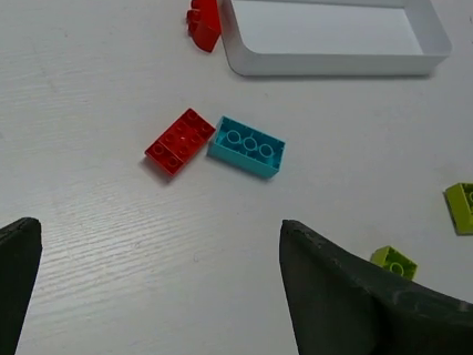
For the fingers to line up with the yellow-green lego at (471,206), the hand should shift 29.9 centimetres right.
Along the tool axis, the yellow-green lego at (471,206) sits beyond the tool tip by 17.0 centimetres.
